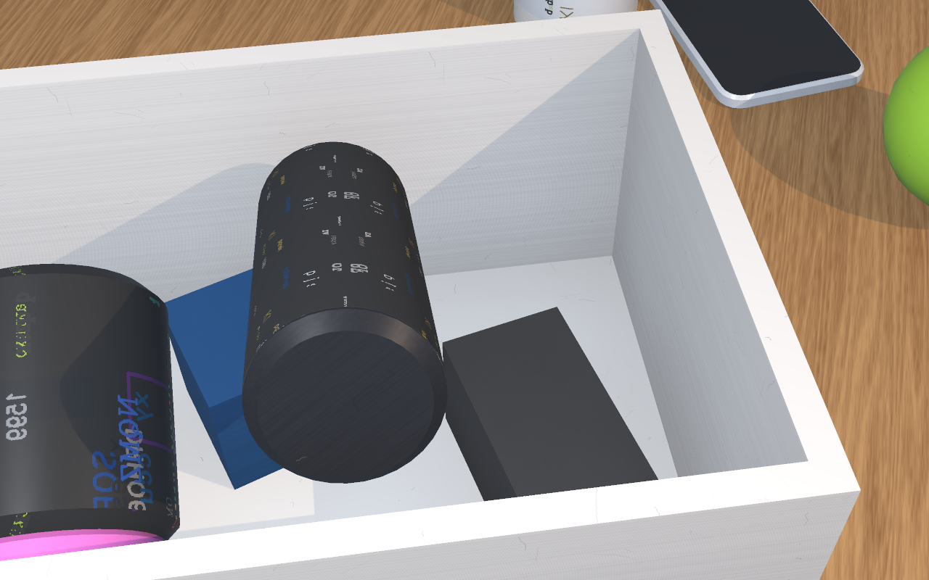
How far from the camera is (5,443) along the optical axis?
0.334m

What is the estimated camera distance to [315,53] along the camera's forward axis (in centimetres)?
39.6

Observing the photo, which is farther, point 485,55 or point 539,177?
point 539,177

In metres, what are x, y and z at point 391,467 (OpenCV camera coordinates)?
(-0.019, 0.047, 0.305)

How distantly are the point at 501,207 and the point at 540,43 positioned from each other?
0.080 m

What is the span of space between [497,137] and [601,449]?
128 millimetres

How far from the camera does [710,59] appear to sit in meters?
0.571

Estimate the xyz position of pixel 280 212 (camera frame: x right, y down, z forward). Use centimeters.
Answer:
(-5.7, -2.4, 35.6)

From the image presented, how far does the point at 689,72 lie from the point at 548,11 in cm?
7.7

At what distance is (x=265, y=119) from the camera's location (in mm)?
411

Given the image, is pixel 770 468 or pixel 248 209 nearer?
pixel 770 468

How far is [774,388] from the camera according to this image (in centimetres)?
30.4

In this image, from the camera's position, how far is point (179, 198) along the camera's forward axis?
17.08 inches

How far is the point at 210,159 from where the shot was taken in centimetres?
42.2

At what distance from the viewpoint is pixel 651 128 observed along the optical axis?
40.2cm

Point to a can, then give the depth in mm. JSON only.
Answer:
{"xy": [340, 321], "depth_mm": 285}

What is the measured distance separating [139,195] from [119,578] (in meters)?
0.197

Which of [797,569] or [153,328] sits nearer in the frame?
[797,569]
